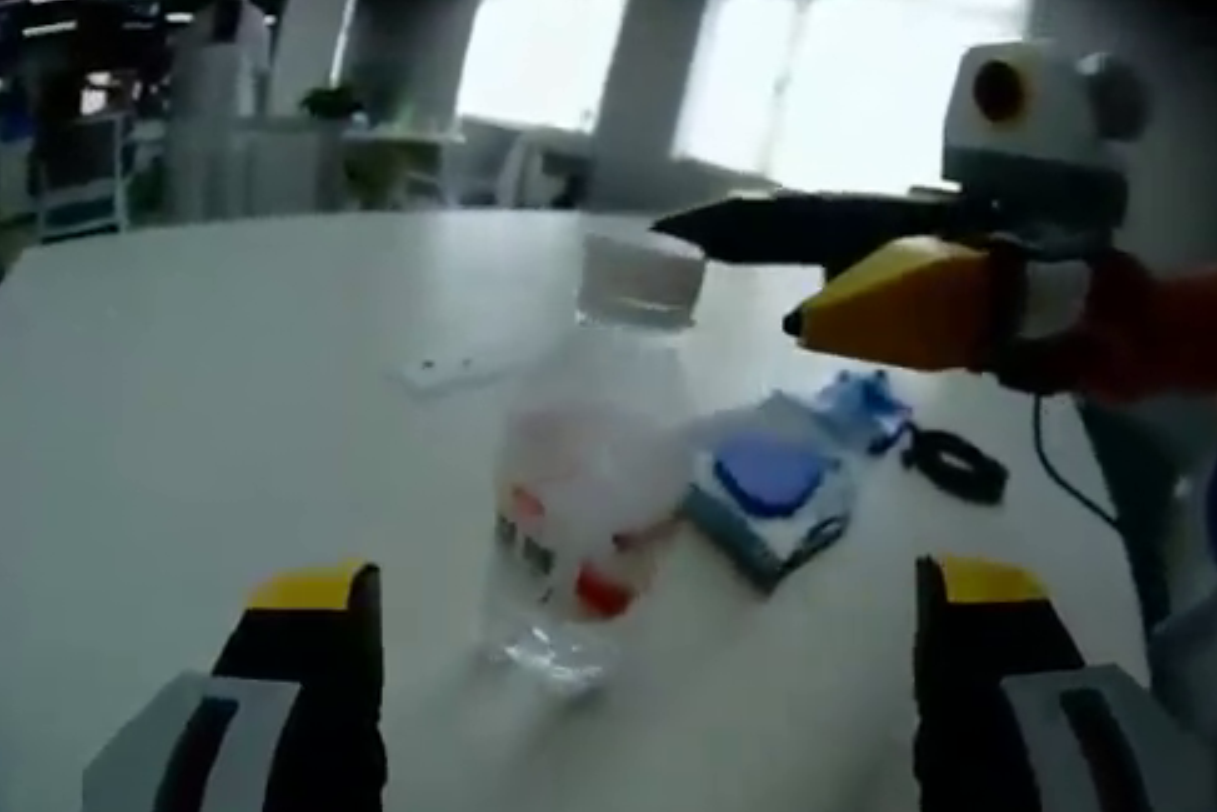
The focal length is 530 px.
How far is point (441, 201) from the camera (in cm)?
258.9
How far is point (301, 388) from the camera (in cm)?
32.8
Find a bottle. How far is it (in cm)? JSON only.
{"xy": [596, 453], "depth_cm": 13.5}
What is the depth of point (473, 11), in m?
3.73
